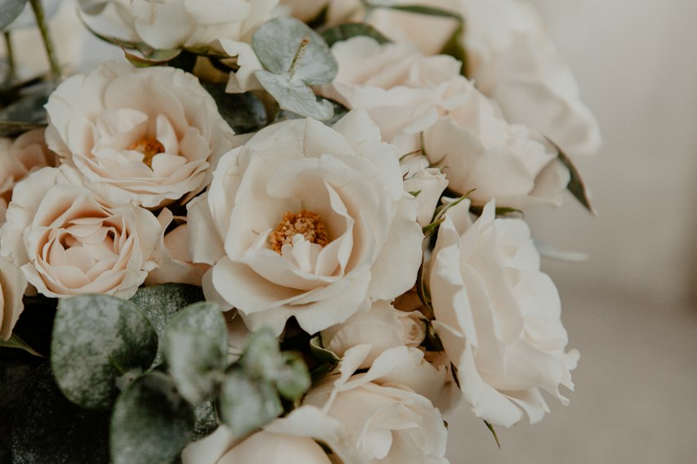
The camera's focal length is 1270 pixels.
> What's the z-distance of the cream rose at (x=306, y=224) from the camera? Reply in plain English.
The estimated depth of the cream rose at (x=306, y=224) from the camera is 354 millimeters.
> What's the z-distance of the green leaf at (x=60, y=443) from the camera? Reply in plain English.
The estimated depth of the green leaf at (x=60, y=443) from the camera is 358 millimeters.
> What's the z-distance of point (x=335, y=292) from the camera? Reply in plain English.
The estimated depth of point (x=335, y=292) from the camera is 328 millimeters.
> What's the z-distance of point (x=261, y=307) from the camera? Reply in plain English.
The estimated depth of point (x=261, y=307) from the camera is 330 millimeters.
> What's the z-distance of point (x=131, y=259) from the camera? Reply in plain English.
The estimated depth of point (x=131, y=259) from the camera is 345 millimeters.
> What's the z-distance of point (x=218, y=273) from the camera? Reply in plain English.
The estimated depth of point (x=218, y=273) from the camera is 331 millimeters.
